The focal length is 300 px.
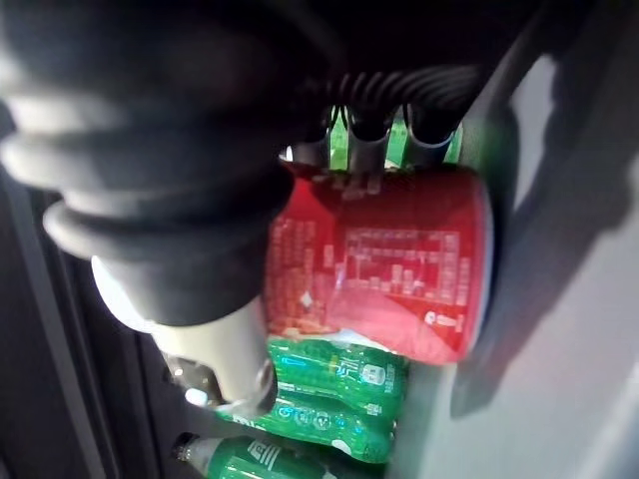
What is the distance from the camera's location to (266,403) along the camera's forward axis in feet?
0.30

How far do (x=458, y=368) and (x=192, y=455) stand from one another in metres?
0.31

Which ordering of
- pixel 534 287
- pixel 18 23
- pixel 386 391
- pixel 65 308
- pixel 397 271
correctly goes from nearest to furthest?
pixel 18 23 → pixel 534 287 → pixel 397 271 → pixel 386 391 → pixel 65 308

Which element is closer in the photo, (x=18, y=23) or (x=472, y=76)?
(x=18, y=23)

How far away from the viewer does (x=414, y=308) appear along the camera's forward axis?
86 mm

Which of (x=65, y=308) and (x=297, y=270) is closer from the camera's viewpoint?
(x=297, y=270)

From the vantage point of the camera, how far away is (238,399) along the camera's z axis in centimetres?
8.4

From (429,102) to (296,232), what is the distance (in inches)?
1.95

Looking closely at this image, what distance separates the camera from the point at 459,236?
83 mm

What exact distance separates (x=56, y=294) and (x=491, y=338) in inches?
15.45

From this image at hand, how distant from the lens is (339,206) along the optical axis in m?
0.09

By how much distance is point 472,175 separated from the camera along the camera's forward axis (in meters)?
0.09

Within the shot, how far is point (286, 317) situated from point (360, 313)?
2.3 centimetres

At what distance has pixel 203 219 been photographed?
2.12 inches

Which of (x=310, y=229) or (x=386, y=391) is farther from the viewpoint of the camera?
(x=386, y=391)

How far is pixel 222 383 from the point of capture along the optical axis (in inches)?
3.15

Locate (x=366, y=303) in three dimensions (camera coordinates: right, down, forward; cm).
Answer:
(1.7, 1.5, 8.9)

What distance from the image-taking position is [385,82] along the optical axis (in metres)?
0.07

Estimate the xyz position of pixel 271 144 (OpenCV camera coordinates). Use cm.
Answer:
(-0.7, -2.0, 5.5)

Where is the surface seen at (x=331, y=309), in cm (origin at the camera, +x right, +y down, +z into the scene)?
(0.6, 1.8, 9.2)

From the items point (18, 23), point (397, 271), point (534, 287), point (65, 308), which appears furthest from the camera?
point (65, 308)

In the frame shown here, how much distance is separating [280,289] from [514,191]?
6.9 cm

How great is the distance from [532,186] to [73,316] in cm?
41.4
